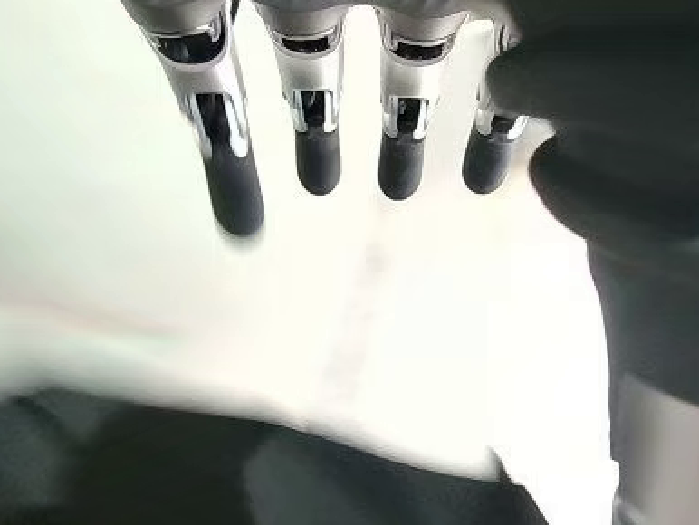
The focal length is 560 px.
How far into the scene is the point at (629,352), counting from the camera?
2.7 in
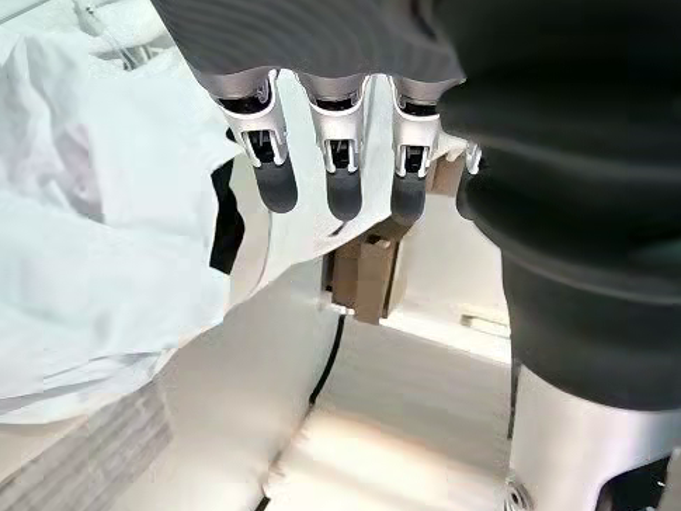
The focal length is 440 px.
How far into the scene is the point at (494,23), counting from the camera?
2.0 in
